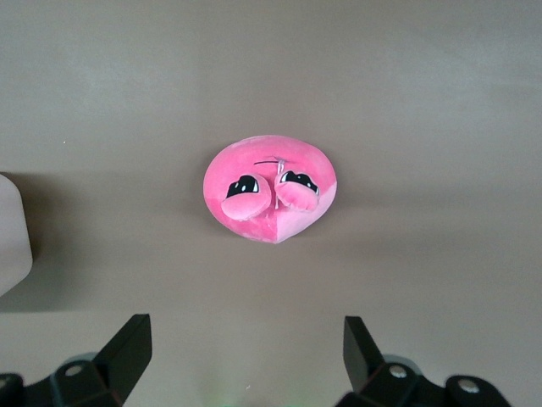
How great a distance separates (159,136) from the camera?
53.0cm

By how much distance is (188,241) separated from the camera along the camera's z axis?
0.57 m

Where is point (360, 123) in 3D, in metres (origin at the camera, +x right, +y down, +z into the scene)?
(0.141, -0.132, 0.531)

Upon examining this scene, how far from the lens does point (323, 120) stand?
0.53 meters

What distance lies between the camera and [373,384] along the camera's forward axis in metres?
0.10

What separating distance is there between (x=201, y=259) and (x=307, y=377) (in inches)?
12.64

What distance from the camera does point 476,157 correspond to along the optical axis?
54.7 centimetres

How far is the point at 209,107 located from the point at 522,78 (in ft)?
1.64

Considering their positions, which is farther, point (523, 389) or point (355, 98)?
point (523, 389)

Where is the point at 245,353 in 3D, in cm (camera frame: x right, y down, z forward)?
(-5.4, 28.7, 63.2)

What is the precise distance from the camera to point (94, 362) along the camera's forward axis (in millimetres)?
112

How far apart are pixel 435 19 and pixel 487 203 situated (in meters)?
0.32

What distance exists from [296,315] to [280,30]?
1.595 feet

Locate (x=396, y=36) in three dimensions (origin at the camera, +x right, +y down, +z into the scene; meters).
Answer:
(0.190, -0.259, 0.500)

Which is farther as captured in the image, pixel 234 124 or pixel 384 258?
pixel 384 258

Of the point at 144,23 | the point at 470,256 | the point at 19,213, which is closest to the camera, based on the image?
the point at 144,23

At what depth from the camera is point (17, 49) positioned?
19.48 inches

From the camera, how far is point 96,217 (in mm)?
561

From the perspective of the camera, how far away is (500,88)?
52.1 centimetres

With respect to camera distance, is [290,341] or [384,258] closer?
[384,258]

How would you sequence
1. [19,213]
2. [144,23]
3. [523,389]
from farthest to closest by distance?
[523,389], [19,213], [144,23]

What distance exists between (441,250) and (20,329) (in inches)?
31.27

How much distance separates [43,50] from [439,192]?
67.4 centimetres
